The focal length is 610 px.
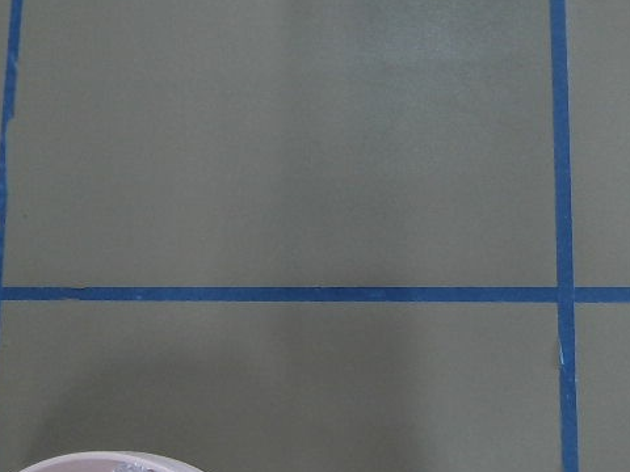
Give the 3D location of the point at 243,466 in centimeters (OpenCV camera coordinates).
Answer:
(-4.8, 15.6, 40.8)

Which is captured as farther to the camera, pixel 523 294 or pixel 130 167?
pixel 130 167

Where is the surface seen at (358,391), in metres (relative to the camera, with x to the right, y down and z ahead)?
(0.029, 0.104, 0.401)

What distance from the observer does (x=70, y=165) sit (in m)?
0.463

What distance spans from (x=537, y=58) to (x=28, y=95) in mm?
375

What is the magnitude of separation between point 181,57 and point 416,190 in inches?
7.90

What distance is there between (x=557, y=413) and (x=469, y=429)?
0.185ft

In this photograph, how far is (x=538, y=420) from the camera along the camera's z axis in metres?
0.377

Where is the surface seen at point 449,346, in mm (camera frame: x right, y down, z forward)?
(89, 73, 393)

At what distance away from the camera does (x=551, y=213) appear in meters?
0.392

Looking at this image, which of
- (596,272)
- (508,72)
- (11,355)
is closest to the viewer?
(596,272)

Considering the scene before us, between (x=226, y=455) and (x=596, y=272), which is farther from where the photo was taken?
(x=226, y=455)

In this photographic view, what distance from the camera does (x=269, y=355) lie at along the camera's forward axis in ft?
1.362

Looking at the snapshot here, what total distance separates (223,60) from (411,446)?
0.301m

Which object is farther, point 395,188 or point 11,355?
point 11,355

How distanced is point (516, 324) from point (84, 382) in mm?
303

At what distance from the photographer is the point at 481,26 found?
418mm

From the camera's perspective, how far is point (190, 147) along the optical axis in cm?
44.6

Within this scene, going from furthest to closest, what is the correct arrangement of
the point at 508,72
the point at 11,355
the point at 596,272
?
the point at 11,355, the point at 508,72, the point at 596,272

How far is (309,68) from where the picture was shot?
0.438 metres

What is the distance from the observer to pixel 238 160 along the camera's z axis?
1.438ft

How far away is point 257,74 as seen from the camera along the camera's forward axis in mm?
444

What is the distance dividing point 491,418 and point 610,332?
94 millimetres
